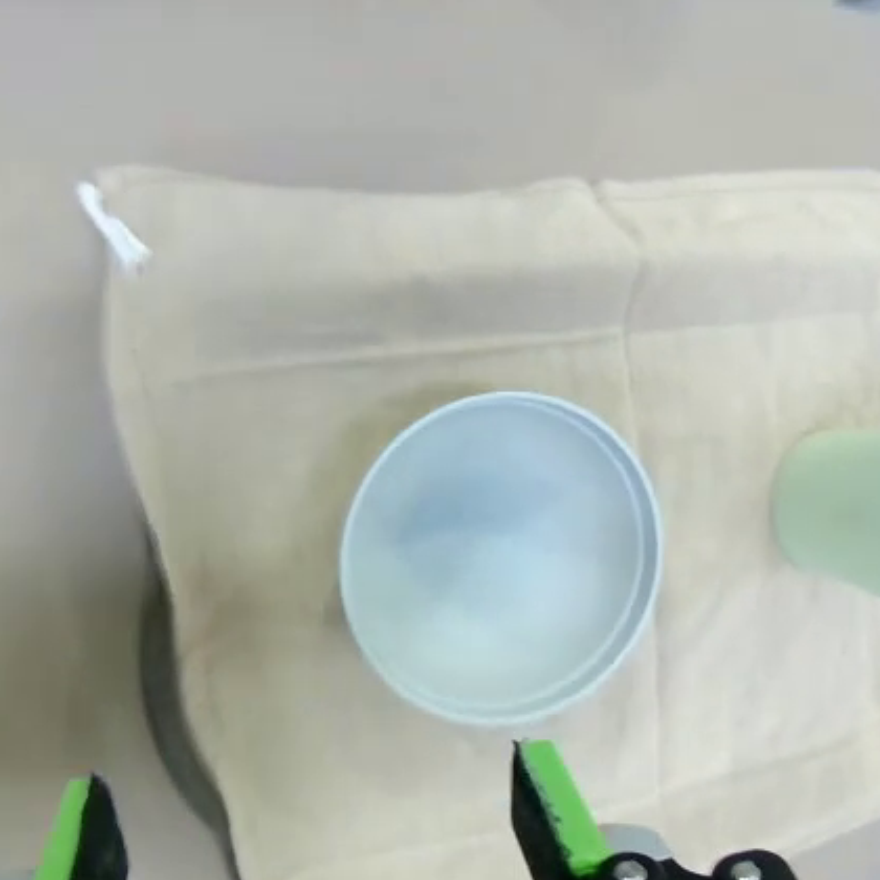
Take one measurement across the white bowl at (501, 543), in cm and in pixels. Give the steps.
True size ~ 12.2 cm
Edges: (500, 392), (500, 723)
Size in the image = 723 - 392 = 331 px
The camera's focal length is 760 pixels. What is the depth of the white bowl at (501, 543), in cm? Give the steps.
Distance = focal length * true size / size in the image = 760 * 12.2 / 331 = 28.0 cm
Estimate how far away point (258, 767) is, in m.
0.29
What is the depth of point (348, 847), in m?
0.30
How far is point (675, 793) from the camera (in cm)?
33.8
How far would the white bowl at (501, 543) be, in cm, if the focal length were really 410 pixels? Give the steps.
Distance = focal length * true size / size in the image = 410 * 12.2 / 331 = 15.1 cm
